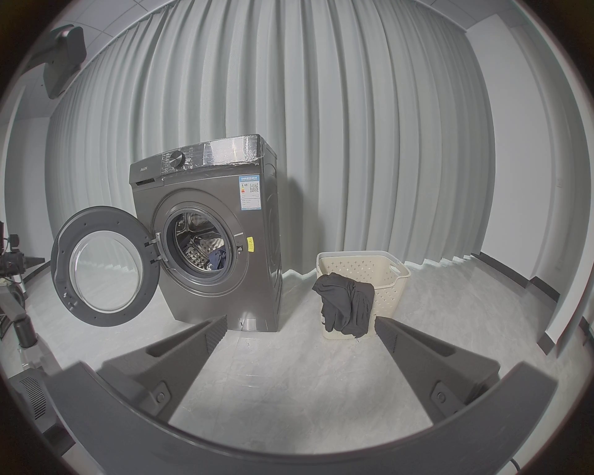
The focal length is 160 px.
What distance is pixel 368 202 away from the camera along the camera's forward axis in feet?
3.436

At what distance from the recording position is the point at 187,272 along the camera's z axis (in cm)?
61.3

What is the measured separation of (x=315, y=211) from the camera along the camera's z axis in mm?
1104

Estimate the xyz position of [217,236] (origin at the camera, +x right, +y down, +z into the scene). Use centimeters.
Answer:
(-44.8, -0.8, 85.3)

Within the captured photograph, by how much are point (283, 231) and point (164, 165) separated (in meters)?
0.792

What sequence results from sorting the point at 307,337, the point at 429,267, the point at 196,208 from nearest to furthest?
the point at 196,208
the point at 307,337
the point at 429,267

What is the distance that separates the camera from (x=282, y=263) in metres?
1.170

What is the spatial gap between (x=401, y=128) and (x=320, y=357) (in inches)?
57.78

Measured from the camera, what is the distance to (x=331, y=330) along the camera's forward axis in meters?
0.543

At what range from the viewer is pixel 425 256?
124.1cm

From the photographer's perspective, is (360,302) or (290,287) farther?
(290,287)

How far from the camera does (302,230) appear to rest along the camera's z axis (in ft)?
3.550

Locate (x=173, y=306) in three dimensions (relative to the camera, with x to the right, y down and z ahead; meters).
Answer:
(-0.654, 0.365, 0.675)

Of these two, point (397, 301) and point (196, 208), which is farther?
point (397, 301)

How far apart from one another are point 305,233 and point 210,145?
779 millimetres

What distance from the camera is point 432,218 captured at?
1058mm

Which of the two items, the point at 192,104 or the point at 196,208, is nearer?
the point at 196,208

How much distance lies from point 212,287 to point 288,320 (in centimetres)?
43.4

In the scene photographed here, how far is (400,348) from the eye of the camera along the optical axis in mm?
69

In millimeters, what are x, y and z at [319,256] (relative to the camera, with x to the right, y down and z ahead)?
(103, 90, 751)

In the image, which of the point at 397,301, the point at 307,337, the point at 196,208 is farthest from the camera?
the point at 307,337

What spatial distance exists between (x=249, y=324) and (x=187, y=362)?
2.443ft

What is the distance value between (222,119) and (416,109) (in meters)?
1.367
